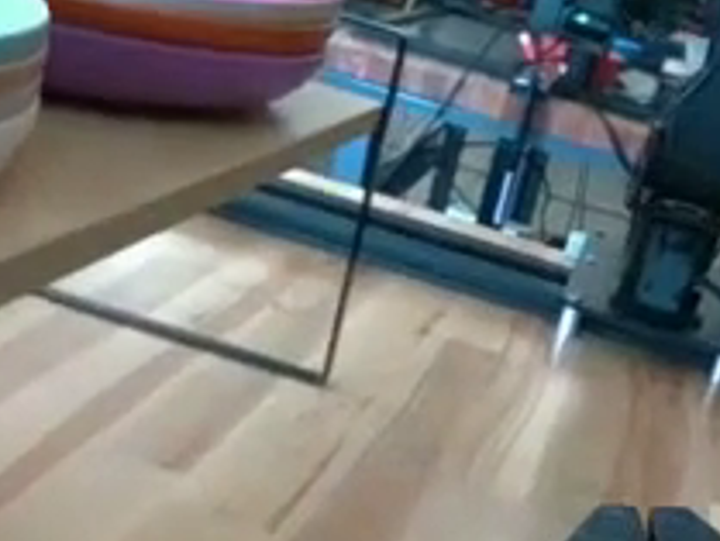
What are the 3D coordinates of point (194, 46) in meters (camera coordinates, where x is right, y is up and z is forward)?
(-0.051, 0.070, 0.377)

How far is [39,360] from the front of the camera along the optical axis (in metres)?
0.544

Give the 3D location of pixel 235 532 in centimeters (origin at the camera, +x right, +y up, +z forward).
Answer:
(-4.6, -10.1, 43.5)

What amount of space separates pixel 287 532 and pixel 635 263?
0.379m

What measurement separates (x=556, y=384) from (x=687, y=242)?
149mm

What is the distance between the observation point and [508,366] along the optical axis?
0.659 m

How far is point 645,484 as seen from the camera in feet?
1.788

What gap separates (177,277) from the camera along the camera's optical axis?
2.220 ft

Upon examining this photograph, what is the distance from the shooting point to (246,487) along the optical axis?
1.541 ft

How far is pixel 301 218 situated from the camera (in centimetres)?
79.6

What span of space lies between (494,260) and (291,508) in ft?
1.247

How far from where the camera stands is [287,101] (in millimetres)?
465

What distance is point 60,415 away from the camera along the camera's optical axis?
0.497m

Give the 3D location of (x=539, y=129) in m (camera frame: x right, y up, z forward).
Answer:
(0.290, 0.225, 1.791)

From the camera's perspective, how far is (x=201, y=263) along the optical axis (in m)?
0.710
